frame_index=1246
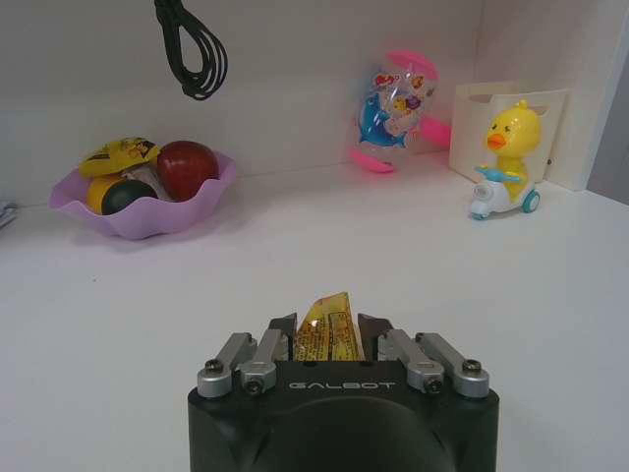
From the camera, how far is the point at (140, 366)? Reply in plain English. Along the camera's viewing axis, the point at (140, 366) is 10.6 in out.
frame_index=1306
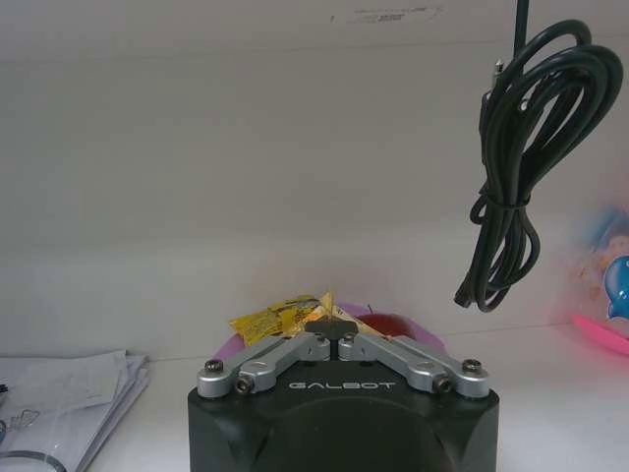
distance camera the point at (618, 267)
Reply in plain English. Along the camera's viewing axis, the point at (618, 267) is 15.2 in out.
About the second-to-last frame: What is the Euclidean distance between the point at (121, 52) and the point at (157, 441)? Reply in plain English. The segment joining the point at (121, 52) and the point at (157, 441) has a length of 19.0 in.
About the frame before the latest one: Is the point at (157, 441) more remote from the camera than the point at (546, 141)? No
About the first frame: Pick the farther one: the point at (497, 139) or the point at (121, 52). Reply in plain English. Between the point at (497, 139) and the point at (121, 52), the object deeper in the scene is the point at (121, 52).
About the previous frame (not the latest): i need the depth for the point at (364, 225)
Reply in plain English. The camera is separated from the point at (364, 225) by 17.4 in.
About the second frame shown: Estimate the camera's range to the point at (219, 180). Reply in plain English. Looking through the camera, the point at (219, 180) is about 15.7 in away.
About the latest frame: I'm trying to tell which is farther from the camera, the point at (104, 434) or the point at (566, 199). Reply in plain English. Of the point at (104, 434) and the point at (566, 199), the more distant from the viewpoint is the point at (566, 199).
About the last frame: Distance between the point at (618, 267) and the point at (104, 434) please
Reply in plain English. Straight-line distance, the point at (618, 267) to the point at (104, 434): 20.3 in.
